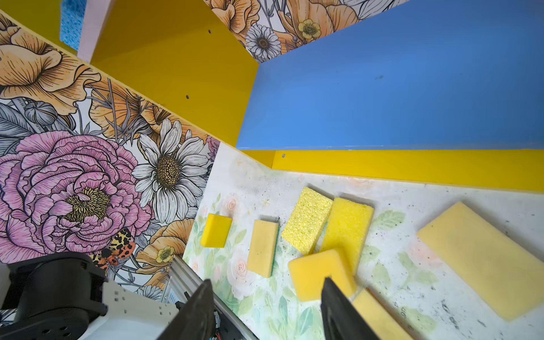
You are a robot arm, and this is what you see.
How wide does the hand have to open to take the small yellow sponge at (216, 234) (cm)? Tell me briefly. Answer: Close to 7 cm.
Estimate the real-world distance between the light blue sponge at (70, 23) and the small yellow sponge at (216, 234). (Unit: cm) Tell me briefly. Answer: About 46 cm.
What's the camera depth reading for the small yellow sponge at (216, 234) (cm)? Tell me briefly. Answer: 54 cm from the camera.
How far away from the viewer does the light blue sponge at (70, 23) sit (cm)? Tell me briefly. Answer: Maybe 20 cm.
